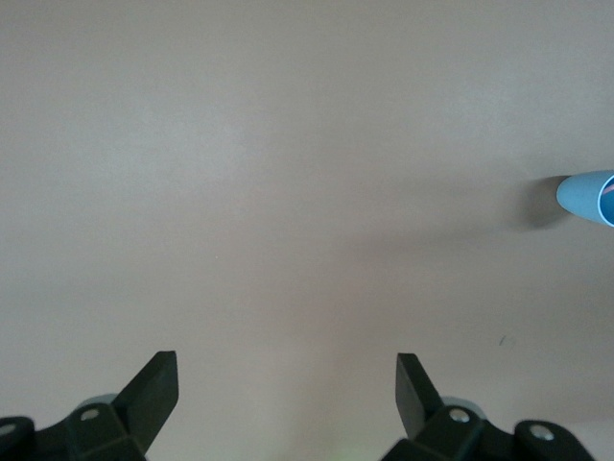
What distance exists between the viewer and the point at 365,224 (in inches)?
23.17

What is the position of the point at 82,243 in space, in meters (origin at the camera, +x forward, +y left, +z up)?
(0.597, 0.367, -0.014)

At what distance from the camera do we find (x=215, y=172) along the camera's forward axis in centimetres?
57.5

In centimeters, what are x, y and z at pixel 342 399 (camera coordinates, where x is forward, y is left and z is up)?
(64.7, -5.8, -28.7)

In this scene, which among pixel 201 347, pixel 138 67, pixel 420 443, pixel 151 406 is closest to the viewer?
pixel 420 443

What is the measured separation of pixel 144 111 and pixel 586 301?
76.9 cm

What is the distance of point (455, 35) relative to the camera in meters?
0.54

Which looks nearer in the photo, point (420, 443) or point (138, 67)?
point (420, 443)

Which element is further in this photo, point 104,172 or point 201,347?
point 201,347

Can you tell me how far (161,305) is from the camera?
2.024 ft

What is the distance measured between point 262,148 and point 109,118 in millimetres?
236

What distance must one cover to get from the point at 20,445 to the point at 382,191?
531 millimetres

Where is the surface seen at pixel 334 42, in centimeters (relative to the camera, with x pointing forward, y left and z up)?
(53.8, -3.5, 27.9)

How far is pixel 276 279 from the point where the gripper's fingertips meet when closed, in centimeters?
44.5

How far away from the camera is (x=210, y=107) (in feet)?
1.82

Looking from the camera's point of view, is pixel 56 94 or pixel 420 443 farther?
pixel 56 94

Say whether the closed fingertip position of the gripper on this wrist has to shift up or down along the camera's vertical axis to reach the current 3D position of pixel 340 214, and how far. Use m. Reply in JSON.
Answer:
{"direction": "up", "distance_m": 0.094}

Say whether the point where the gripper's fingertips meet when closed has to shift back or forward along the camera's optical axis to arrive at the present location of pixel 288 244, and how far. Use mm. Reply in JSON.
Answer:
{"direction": "forward", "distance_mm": 431}

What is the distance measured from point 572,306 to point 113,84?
809 millimetres

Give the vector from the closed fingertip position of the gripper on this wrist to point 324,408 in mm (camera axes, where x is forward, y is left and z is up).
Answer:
(487, -36, -243)

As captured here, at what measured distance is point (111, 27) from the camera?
1.759 feet

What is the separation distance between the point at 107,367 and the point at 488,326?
655 mm

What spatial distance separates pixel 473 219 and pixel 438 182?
82 millimetres

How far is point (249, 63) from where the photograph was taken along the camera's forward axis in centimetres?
54.4

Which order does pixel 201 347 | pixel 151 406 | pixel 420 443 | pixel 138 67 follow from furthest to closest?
pixel 201 347 > pixel 138 67 > pixel 151 406 > pixel 420 443

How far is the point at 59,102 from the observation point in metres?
0.56

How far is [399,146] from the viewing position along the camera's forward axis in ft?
1.85
